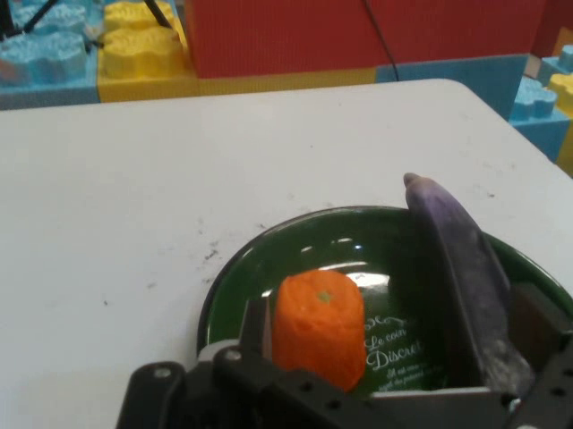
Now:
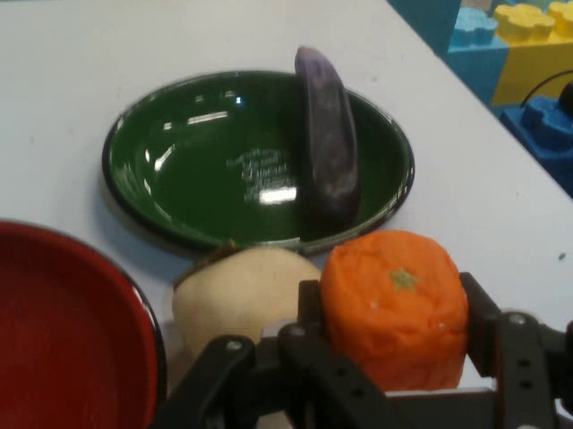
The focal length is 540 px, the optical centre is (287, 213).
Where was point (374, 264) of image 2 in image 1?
moved
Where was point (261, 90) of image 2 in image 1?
[375, 228]
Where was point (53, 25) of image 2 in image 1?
[114, 140]
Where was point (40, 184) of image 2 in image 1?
[123, 372]
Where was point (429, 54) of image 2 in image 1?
[541, 161]
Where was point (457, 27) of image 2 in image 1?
[516, 100]
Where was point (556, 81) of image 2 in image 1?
out of view
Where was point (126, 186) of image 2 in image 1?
hidden
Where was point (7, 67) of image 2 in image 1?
[68, 198]
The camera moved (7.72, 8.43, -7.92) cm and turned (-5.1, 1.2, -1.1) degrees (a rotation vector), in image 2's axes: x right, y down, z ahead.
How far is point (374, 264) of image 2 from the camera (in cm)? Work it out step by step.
Match in image 1: it moved, so can't triangulate
Depth by eye ≈ 17.1 cm
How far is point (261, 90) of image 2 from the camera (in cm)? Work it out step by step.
Match in image 1: (375, 228)
Lens distortion: small
With the camera's turn undone = (375, 228) rotated by (5.1, -1.2, 1.1) degrees = (364, 181)
Disparity in x = 364 - 261 = 103 px
Pixels from centre = 364 - 287 = 77 px
Depth = (focal length * move right - pixels from centre * move ahead) / disparity = (540 * 7.72 - 77 * (-7.92)) / 103 = (4168.8 - (-609.84)) / 103 = 4778.64 / 103 = 46.4 cm
